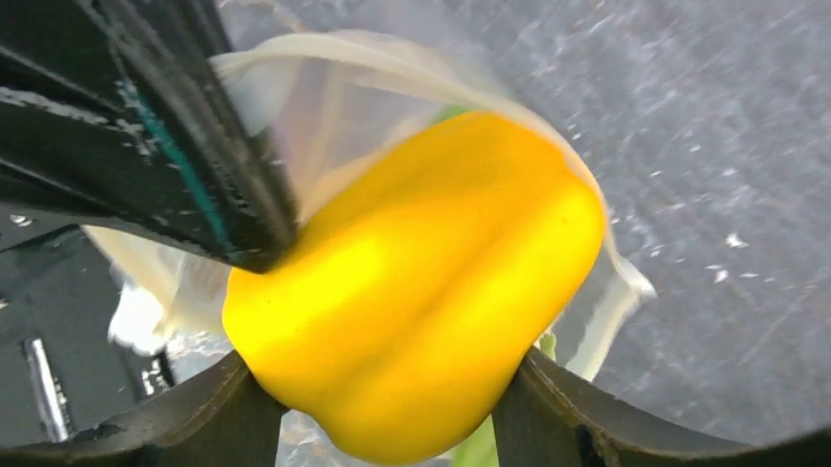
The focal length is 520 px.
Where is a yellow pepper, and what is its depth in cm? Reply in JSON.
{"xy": [387, 327], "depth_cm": 10.1}
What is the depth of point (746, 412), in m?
0.301
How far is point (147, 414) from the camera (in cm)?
8.4
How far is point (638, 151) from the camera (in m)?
0.334
